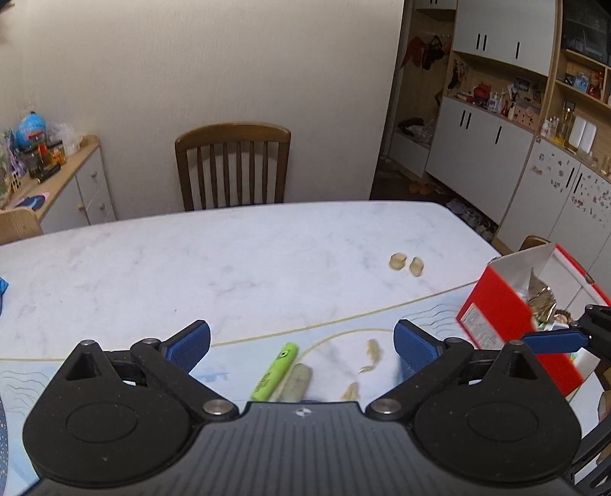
Seen from the camera, point column 315, row 246 lies at a depth of 49 centimetres.
As far as I can tell, point column 68, row 289 is 34 centimetres from the camera.
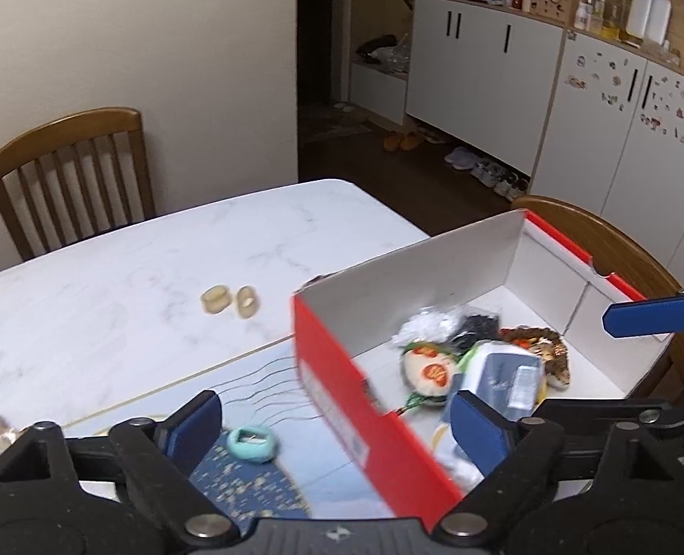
Seen from the camera, point column 68, row 186 lies at a depth of 101 centimetres.
As far as I can tell, point column 444, row 110 is 237 centimetres from the camera.
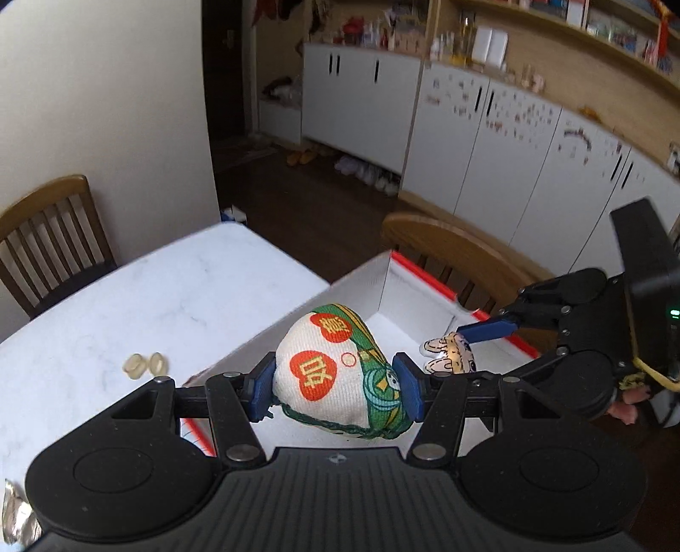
Seen from the camera, point column 447, row 176 lies at a depth of 176 centimetres.
As far as I can tell, point column 381, row 198 is 215 centimetres from the camera.
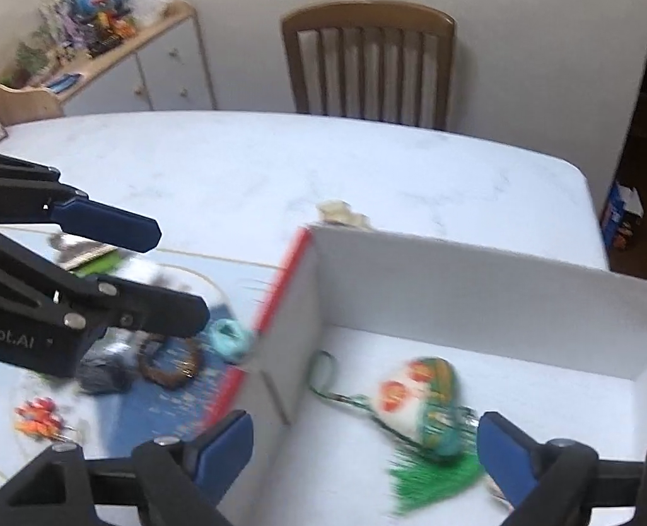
Seen from the camera, point column 547, row 129 lies at a depth of 122 centimetres.
As far as I can tell, point column 96, row 471 is 8 centimetres from the camera.
